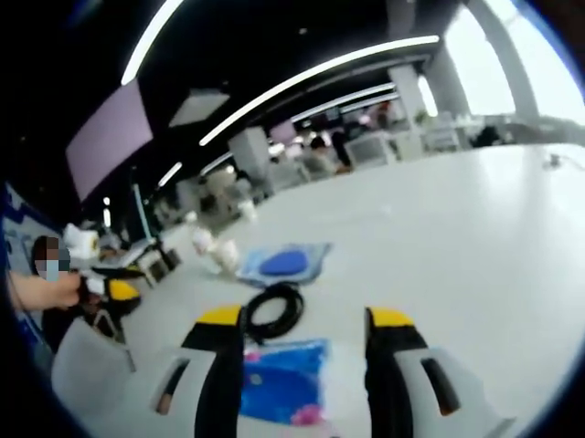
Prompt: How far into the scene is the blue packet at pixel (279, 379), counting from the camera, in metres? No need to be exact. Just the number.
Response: 0.15

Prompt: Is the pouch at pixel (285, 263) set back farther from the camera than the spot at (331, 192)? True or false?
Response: false

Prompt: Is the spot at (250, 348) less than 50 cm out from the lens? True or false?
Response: true

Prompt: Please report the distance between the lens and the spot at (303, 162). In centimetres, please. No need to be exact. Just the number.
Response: 276

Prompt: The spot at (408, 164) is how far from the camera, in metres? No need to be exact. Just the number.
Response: 0.78

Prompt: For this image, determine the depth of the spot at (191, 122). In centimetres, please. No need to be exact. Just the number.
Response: 302

